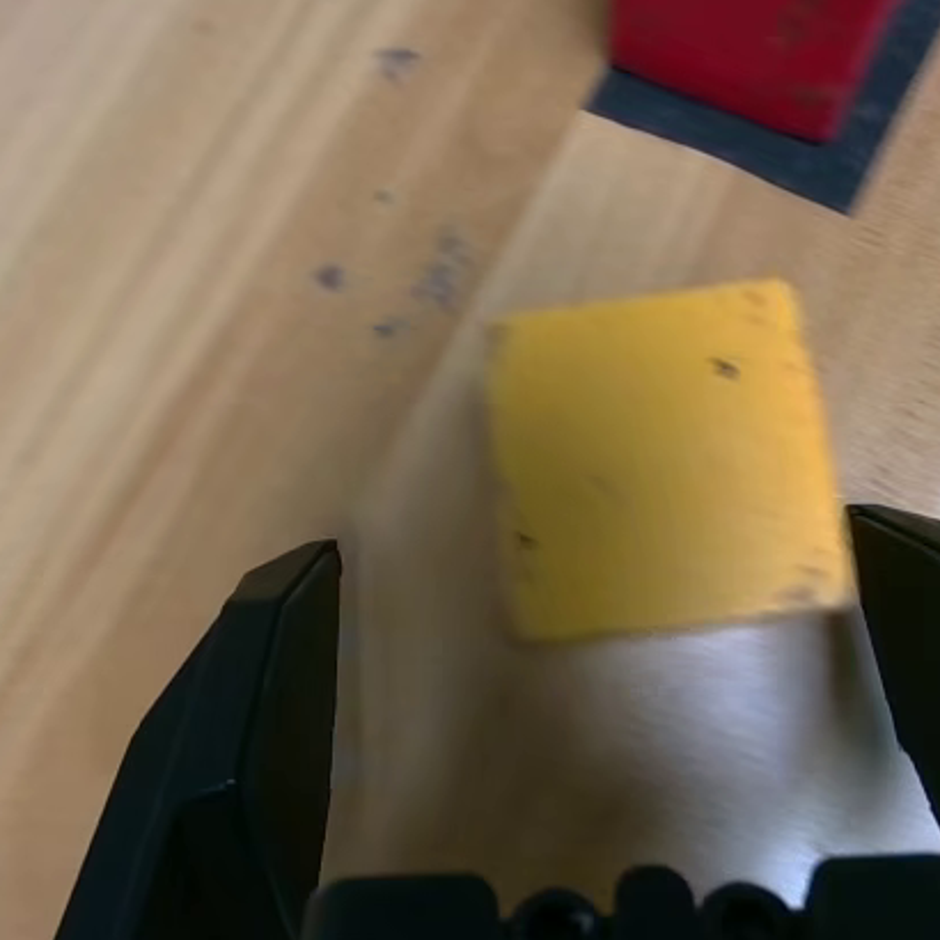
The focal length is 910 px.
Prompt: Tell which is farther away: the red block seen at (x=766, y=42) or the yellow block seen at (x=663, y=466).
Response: red block

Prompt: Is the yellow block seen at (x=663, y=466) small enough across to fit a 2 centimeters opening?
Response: No.

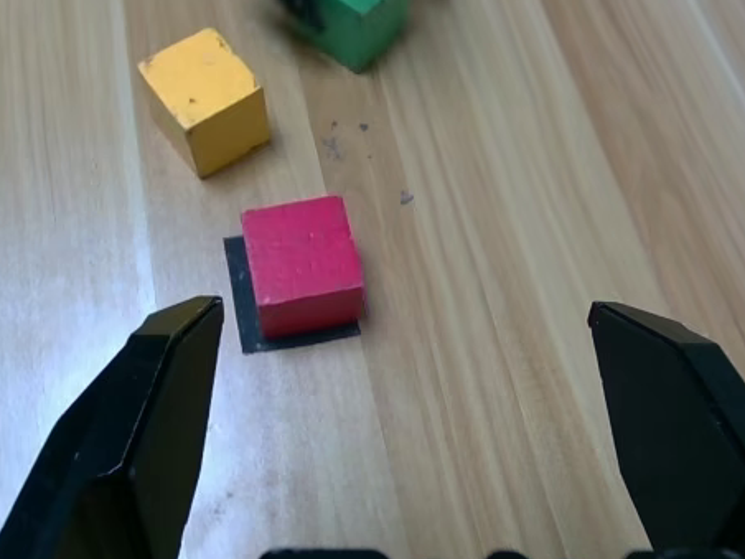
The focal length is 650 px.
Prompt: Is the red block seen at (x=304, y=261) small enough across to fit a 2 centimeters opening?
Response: No.

